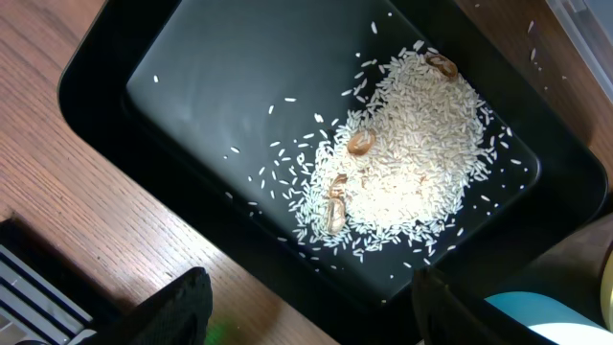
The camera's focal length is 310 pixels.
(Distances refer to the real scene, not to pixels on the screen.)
From point <63, 91> to point <356, 253> it is 208 mm.
In camera coordinates, point <356, 253> has a depth of 232 mm.
Point <389, 95> is at a depth of 194 mm.
The camera sees point <562, 161> at a depth of 181 mm.
Measured from the camera, the farther of point <233, 311> and point <63, 91> is point <233, 311>.
Measured from the camera, point <507, 82> is 162 mm away.
Point <362, 98> is at a depth of 197 mm.
The distance of point <507, 82> from point <233, 311> is about 254 mm.
